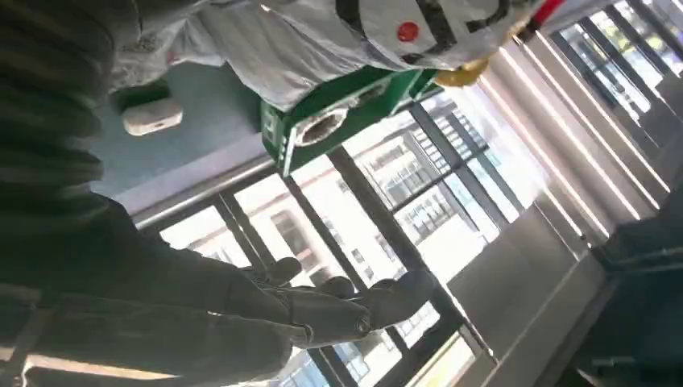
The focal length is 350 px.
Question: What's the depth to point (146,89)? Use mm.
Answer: 530

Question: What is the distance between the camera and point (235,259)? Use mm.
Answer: 2931

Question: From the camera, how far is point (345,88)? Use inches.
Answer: 28.3

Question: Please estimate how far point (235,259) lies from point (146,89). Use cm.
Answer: 257.0

